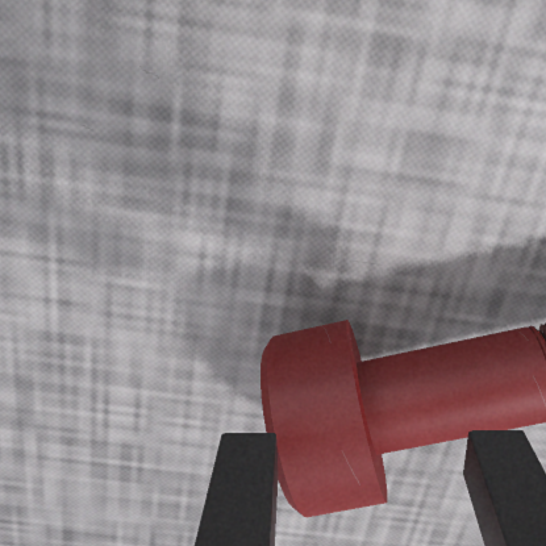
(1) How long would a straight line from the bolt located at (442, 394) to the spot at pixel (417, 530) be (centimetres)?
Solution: 7.7cm
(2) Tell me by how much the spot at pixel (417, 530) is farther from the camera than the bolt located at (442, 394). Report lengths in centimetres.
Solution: 5.7cm
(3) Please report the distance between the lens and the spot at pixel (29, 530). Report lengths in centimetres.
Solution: 18.2cm
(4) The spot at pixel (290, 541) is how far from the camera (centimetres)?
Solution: 18.0cm
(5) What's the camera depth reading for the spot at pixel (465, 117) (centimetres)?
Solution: 11.9cm
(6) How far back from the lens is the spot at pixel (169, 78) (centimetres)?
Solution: 11.8cm
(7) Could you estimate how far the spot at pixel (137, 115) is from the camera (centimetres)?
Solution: 12.2cm
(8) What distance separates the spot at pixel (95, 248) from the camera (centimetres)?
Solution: 13.7cm
